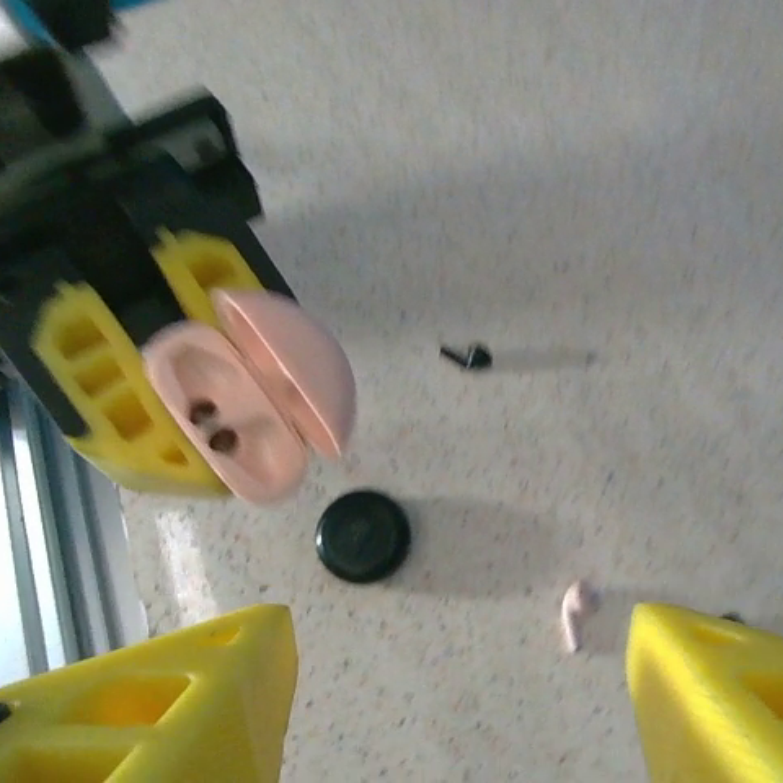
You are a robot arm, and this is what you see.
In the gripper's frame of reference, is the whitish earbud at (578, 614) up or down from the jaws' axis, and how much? Down 6.4 inches
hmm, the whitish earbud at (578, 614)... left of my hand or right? Right
